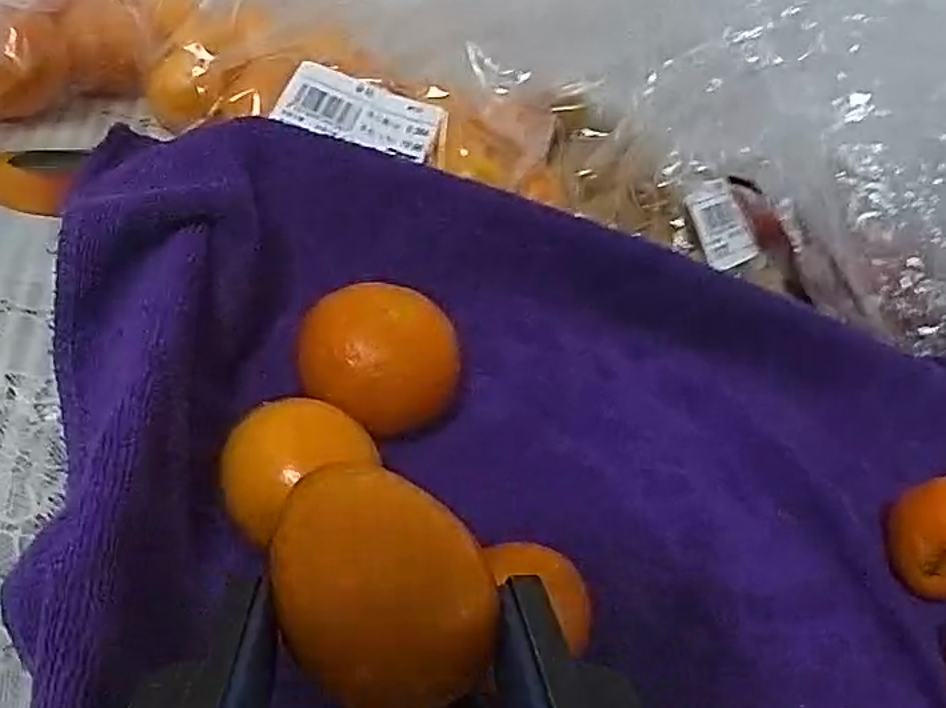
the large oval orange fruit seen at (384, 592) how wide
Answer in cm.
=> It's about 3.0 centimetres across.
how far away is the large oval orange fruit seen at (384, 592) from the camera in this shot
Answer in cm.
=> Depth: 10.7 centimetres.
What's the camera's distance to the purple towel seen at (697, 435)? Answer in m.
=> Maybe 0.257 metres.
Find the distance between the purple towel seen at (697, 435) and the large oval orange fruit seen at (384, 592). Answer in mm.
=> Straight line: 182 millimetres.
